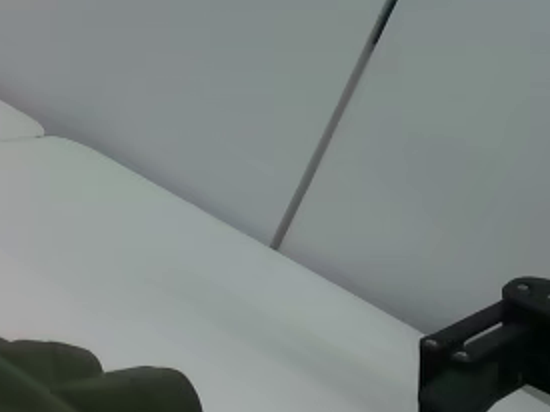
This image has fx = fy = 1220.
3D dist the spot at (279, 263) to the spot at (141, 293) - 7.1 inches
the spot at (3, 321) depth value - 22.1 inches
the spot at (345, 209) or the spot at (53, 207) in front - The spot at (53, 207)
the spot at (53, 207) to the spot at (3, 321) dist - 6.9 inches
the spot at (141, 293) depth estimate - 26.3 inches
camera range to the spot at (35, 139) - 33.5 inches
